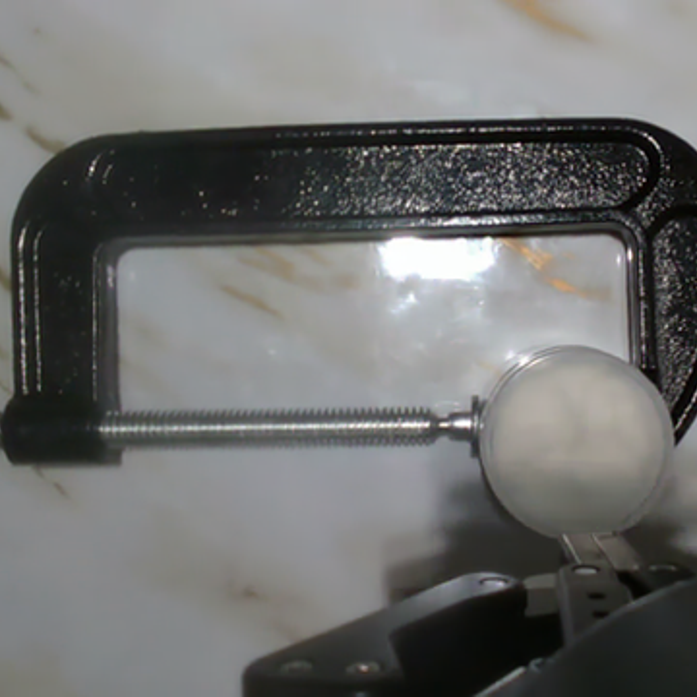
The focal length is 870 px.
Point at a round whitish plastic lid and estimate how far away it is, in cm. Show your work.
Location: (577, 432)
Opposite edges: (530, 527), (615, 358)
Apparent size = √((615 − 530)² + (527 − 358)²) = 189 px
Actual size ≈ 6.6 cm
Distance = focal length × actual size / apparent size = 870 × 6.6 / 189 = 30.4 cm
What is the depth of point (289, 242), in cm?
37.5
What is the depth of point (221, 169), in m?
0.362
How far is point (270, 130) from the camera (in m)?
0.361
